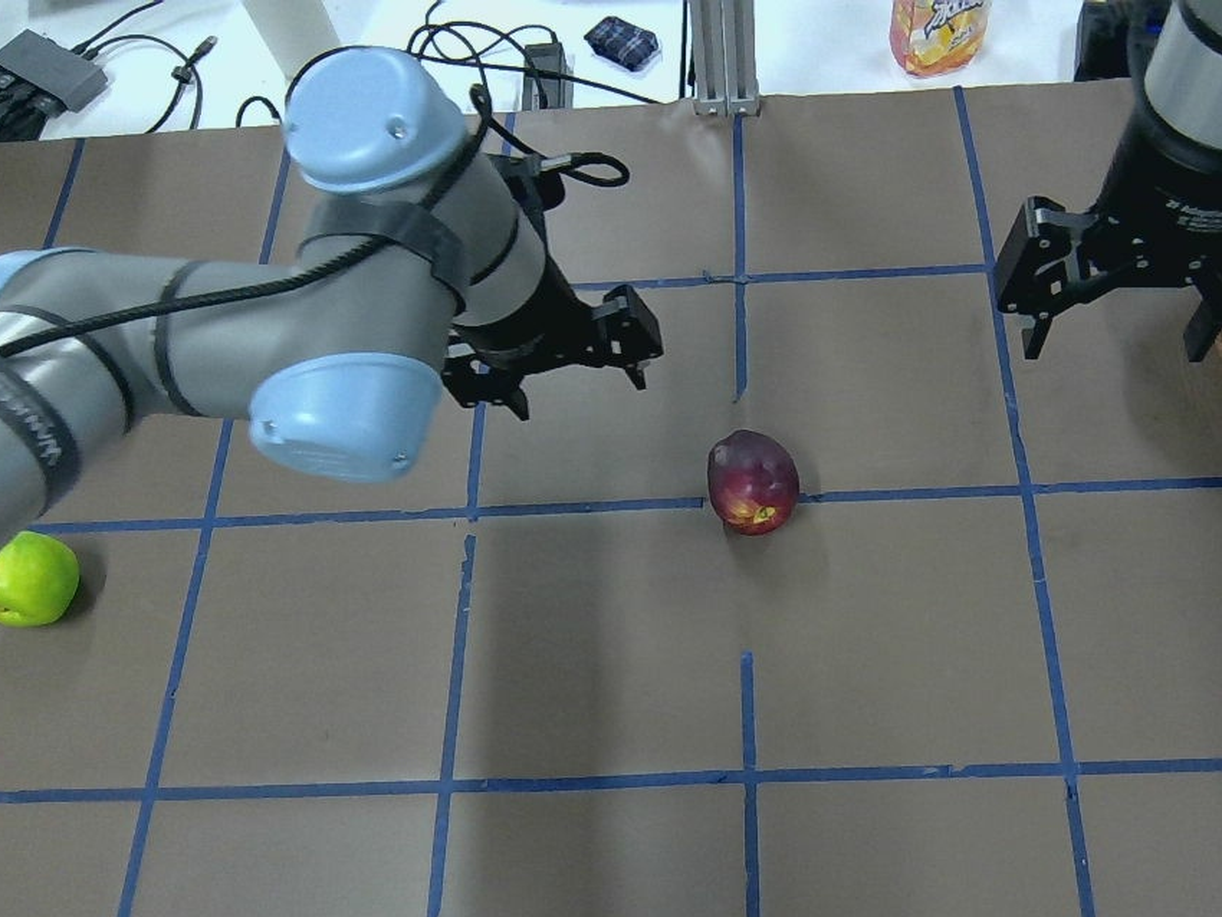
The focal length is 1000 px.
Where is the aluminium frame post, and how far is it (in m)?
(725, 78), 1.025 m
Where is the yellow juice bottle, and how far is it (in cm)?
(928, 38), 114.1 cm
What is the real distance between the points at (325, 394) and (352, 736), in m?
0.47
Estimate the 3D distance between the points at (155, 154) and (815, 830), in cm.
99.8
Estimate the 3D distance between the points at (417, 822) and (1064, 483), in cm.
60.5
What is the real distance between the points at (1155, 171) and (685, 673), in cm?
52.5
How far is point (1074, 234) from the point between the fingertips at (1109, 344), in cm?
10.3
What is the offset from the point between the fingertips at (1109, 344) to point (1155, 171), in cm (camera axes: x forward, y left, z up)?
-14.8, 3.7, 4.9
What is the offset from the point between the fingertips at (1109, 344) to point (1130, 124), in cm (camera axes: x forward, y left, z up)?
-14.0, 4.5, 7.2
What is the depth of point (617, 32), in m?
1.21
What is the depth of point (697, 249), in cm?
99.7
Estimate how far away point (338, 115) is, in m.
0.45
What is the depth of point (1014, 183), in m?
1.01
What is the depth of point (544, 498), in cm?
89.9
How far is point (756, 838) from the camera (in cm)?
76.8
